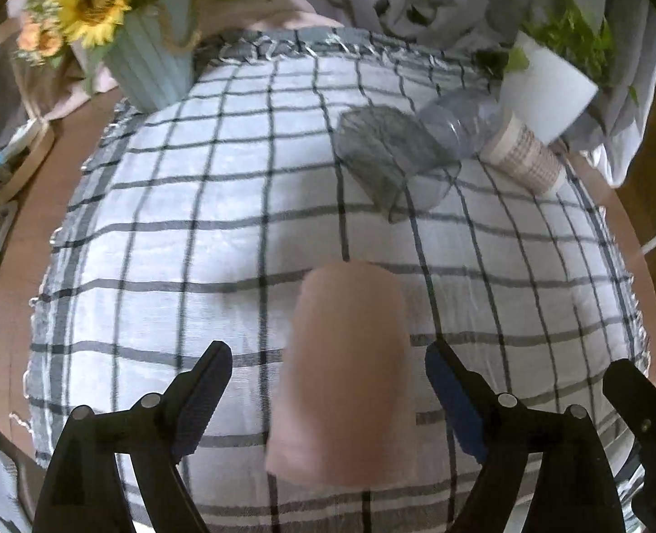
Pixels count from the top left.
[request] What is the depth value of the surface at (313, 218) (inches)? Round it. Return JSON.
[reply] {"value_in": 9}
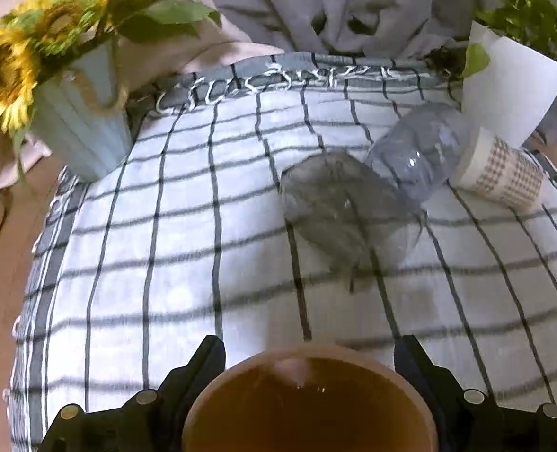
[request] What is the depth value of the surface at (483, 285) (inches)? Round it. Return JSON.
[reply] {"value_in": 7}
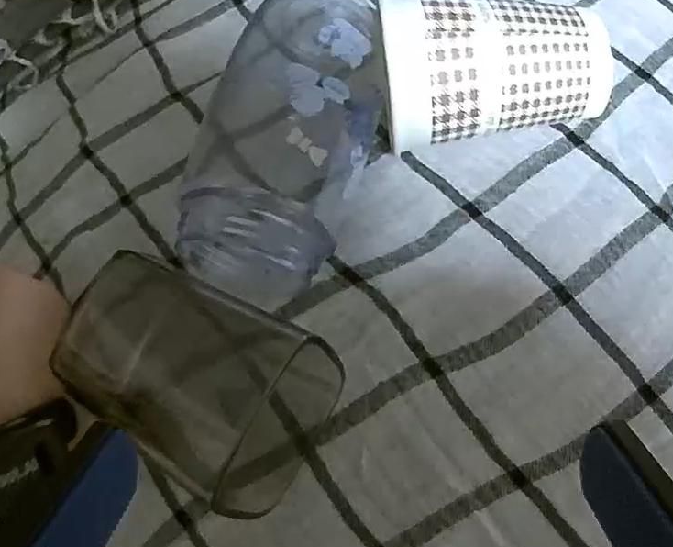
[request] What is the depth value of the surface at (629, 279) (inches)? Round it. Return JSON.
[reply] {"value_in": 8}
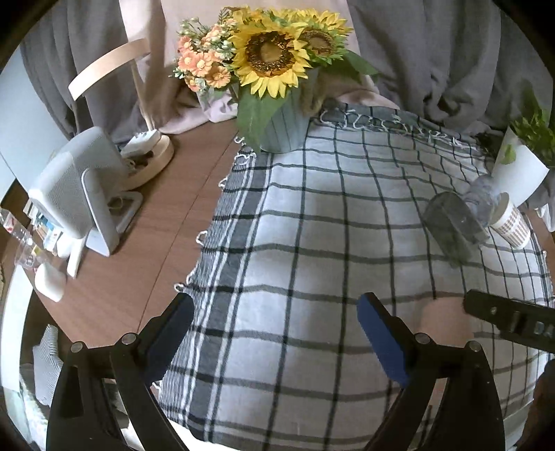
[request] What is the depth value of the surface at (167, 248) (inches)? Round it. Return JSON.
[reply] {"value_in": 11}
